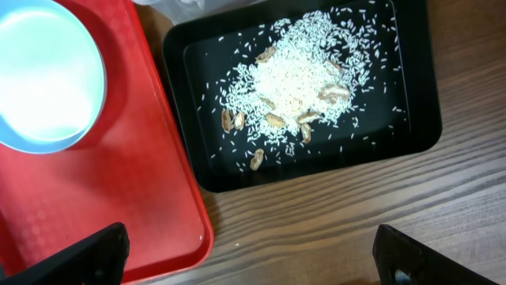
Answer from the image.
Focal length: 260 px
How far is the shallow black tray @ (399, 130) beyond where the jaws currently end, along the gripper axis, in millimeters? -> 211 millimeters
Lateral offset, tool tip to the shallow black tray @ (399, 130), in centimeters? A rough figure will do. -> 18 centimeters to the right
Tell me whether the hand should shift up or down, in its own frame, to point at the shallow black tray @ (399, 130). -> down
